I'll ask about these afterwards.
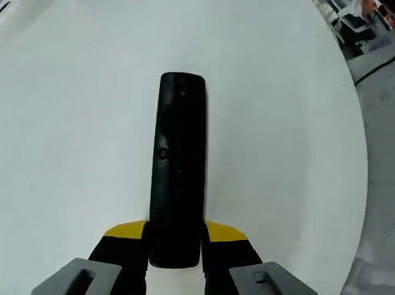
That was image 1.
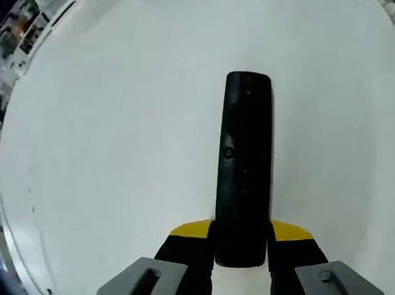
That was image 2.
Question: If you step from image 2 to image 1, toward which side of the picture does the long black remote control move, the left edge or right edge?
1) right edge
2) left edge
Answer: 2)

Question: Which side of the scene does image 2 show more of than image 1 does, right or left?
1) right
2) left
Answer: 2)

